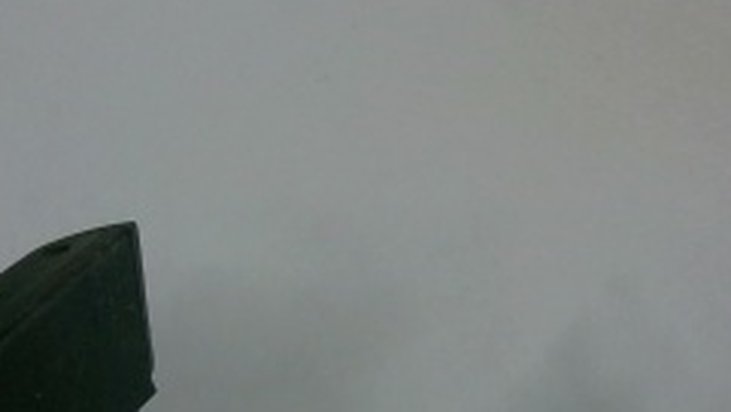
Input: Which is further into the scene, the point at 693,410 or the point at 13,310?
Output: point at 693,410
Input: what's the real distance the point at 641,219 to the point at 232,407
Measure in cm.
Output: 12.5
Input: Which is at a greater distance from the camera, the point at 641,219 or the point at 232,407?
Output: point at 641,219
